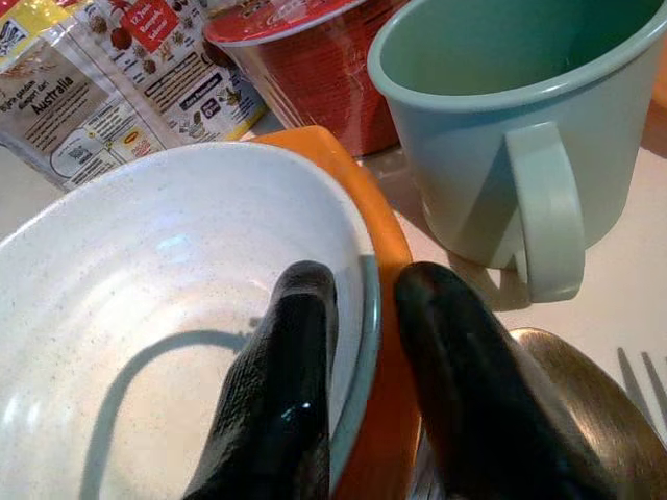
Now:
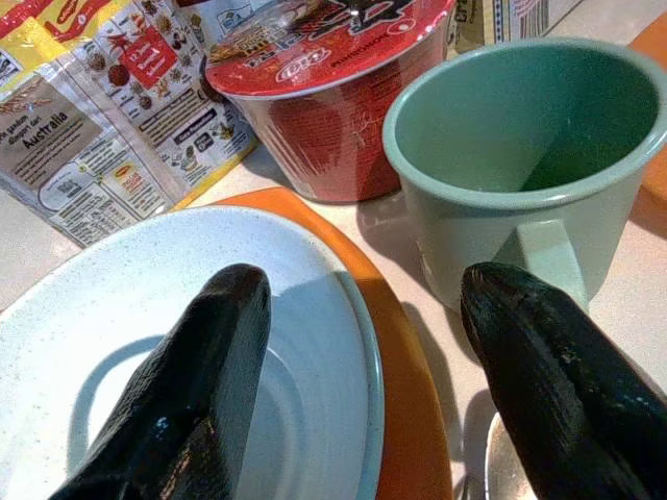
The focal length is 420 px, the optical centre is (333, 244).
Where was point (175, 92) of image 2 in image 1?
[179, 55]
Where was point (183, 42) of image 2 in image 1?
[184, 3]
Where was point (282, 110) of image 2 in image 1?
[277, 55]
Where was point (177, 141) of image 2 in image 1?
[184, 106]
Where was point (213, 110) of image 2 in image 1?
[218, 75]
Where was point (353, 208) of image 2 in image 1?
[359, 163]
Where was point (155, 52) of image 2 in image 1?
[156, 14]
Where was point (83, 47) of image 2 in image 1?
[85, 10]
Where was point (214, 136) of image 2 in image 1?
[220, 102]
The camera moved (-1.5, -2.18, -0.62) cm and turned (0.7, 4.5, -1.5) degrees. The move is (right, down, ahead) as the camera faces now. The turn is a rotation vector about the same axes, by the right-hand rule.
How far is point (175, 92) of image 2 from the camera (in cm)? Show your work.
In image 1: (179, 55)
Lens distortion: small
Without the rotation = (179, 55) rotated by (-0.7, -4.5, 1.5) degrees = (147, 51)
Disparity in y = 51 - 92 = -41 px
Pixels from centre = 51 - 244 = -193 px
Depth = (focal length * move down - pixels from centre * move ahead) / disparity = (420 * (-2.18) - (-193) * (-0.62)) / (-41) = (-915.6 - 119.66) / (-41) = -1035.26 / (-41) = 25.3 cm
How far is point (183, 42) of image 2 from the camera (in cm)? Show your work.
In image 1: (184, 3)
Lens distortion: small
Without the rotation = (184, 3) rotated by (-0.7, -4.5, 1.5) degrees = (153, -2)
Disparity in y = -2 - 42 = -44 px
Pixels from centre = -2 - 244 = -246 px
Depth = (focal length * move down - pixels from centre * move ahead) / disparity = (420 * (-2.18) - (-246) * (-0.62)) / (-44) = (-915.6 - 152.52) / (-44) = -1068.12 / (-44) = 24.3 cm
